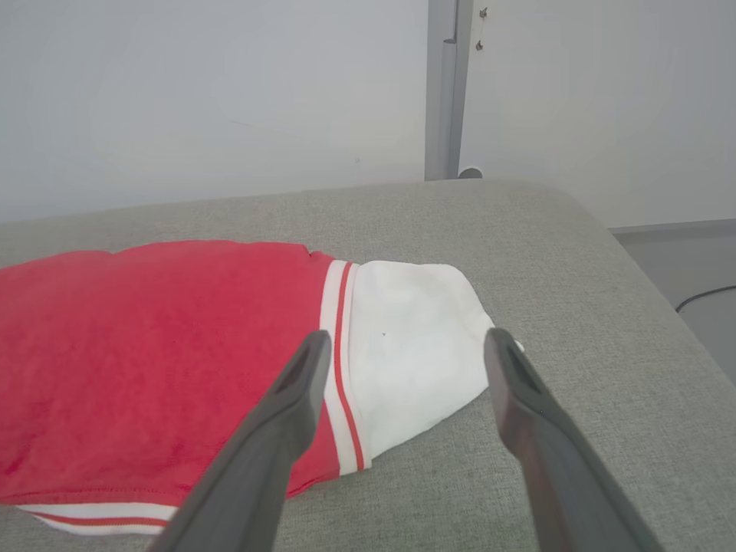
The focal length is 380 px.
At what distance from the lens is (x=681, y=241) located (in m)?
0.883

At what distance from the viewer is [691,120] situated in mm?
629

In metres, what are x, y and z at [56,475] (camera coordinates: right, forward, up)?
(-0.149, 0.185, -0.095)

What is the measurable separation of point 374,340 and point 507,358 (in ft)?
0.490

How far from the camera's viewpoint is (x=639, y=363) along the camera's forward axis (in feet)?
0.808

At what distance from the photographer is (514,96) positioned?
1.909ft

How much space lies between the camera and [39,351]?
213 millimetres

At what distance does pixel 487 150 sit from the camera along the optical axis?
64.1 centimetres

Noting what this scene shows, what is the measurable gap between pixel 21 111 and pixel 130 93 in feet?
0.462

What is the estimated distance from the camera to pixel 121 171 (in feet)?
1.840

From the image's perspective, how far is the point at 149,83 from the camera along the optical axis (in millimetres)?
490

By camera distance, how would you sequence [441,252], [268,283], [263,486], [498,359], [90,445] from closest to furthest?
[263,486]
[498,359]
[90,445]
[268,283]
[441,252]

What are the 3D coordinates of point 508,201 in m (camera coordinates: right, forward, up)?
(0.152, 0.399, 0.081)

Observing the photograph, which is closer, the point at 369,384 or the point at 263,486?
the point at 263,486

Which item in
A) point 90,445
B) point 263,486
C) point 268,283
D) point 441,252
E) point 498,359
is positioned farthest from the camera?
point 441,252

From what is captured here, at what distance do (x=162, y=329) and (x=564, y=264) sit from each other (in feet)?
1.011

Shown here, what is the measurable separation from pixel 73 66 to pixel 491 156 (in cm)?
60.2

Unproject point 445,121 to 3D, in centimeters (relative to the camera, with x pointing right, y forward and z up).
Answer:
(12.1, 58.6, 24.3)

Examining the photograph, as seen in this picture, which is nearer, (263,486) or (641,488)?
(263,486)

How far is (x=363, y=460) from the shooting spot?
20.0 centimetres

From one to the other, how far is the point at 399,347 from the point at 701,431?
194mm

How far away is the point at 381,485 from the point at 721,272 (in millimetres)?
1026

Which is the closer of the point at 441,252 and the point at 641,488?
the point at 641,488
